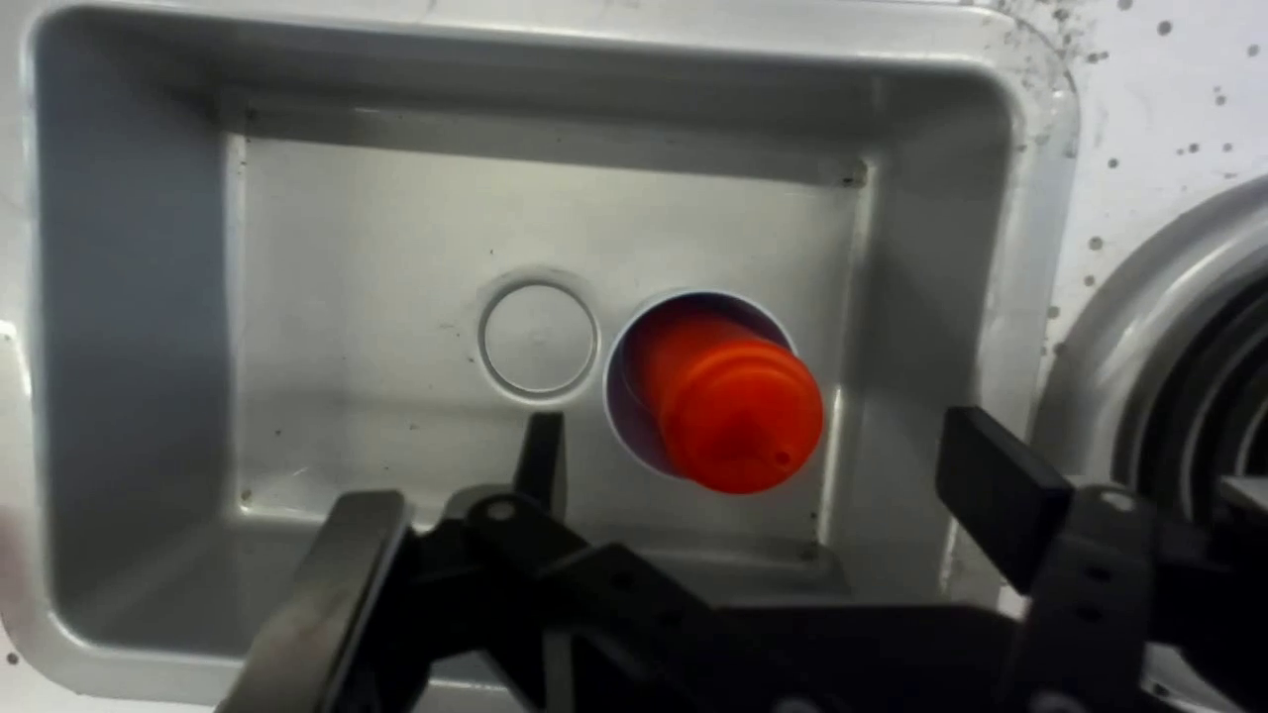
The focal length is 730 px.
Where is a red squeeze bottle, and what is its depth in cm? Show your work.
Pixel: (724, 384)
Edge pixels: (657, 426), (795, 357)
Span in the image = √((795 − 657)² + (426 − 357)²) = 154 px
Actual span ≈ 3.3 cm
Depth = focal length × actual span / span in the image = 730 × 3.3 / 154 = 15.6 cm
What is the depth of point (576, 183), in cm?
23.9
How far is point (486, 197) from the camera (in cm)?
24.0
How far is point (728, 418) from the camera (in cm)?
14.9
